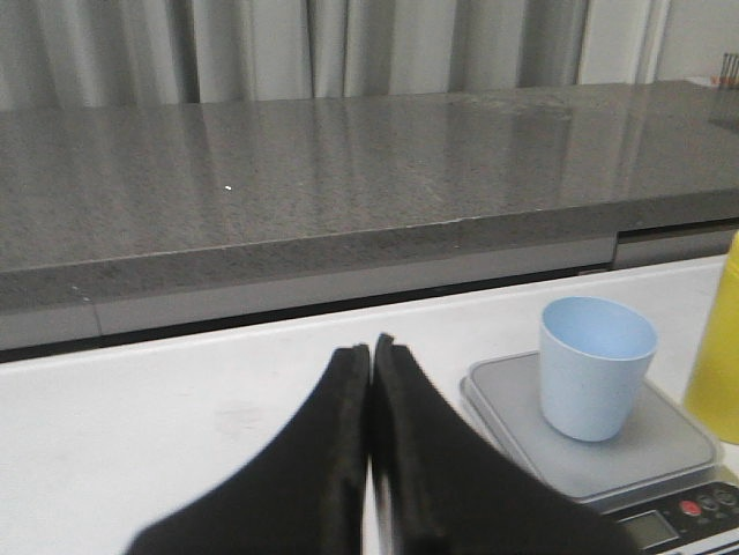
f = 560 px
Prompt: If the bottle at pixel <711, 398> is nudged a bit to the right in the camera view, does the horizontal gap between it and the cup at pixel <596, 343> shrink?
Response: no

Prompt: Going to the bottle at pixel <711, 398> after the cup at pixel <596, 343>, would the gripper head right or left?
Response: right

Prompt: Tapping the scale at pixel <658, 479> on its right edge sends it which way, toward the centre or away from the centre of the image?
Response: toward the centre

